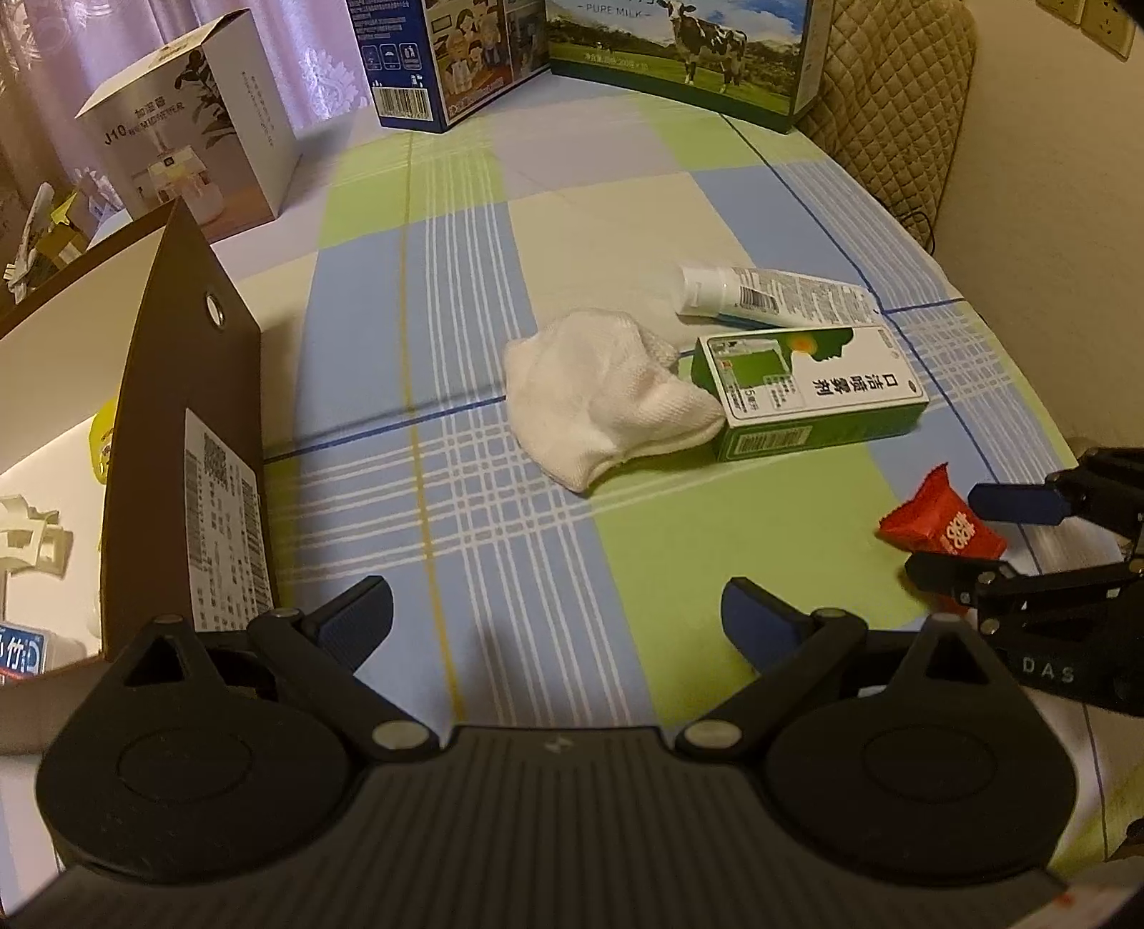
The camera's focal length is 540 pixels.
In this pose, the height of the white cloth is 5 centimetres.
